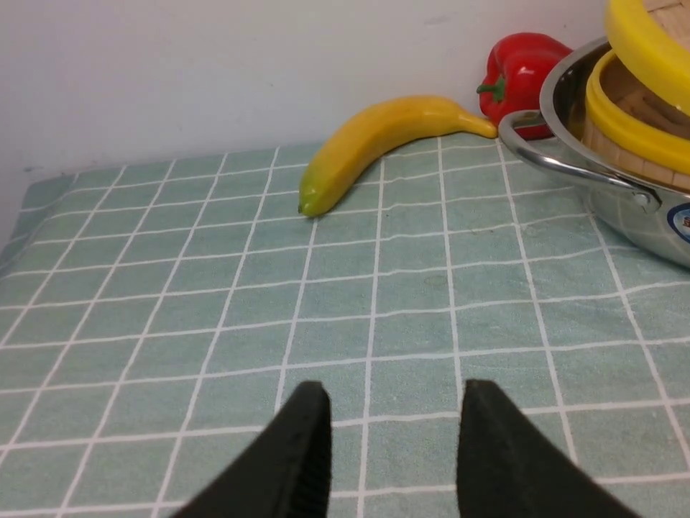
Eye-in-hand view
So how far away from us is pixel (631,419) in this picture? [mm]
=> Approx. 288 mm
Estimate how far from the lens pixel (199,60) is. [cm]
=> Approx. 54 cm
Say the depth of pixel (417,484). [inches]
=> Approx. 11 in
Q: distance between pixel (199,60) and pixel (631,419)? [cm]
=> Approx. 43 cm
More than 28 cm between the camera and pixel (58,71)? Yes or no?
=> Yes
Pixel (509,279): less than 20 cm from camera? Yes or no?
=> No
